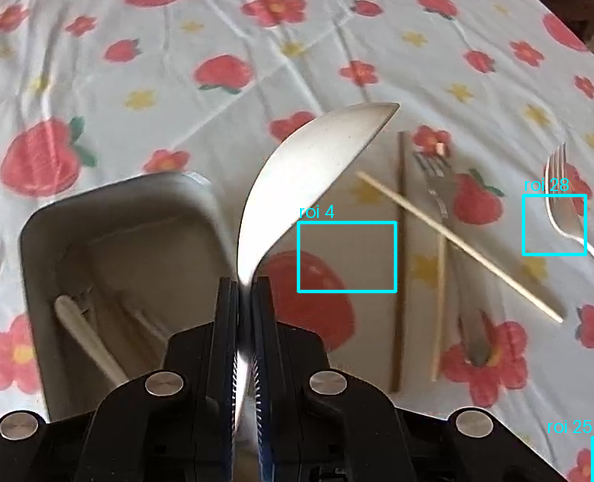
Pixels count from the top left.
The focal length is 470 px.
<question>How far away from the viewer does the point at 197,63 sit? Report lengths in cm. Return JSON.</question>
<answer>{"result_cm": 39.5}</answer>
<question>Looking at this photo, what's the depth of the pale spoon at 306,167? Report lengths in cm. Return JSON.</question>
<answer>{"result_cm": 12.0}</answer>
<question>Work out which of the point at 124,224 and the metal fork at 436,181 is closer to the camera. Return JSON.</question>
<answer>{"result": "point at 124,224"}</answer>
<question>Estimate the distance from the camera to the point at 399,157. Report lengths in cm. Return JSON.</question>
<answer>{"result_cm": 36.6}</answer>
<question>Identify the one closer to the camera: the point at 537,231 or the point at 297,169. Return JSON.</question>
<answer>{"result": "point at 297,169"}</answer>
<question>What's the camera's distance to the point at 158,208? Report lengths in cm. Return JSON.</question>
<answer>{"result_cm": 30.0}</answer>
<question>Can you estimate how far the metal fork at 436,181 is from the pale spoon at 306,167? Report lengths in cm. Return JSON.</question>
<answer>{"result_cm": 26.4}</answer>
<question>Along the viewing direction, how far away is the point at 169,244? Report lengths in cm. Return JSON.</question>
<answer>{"result_cm": 31.0}</answer>
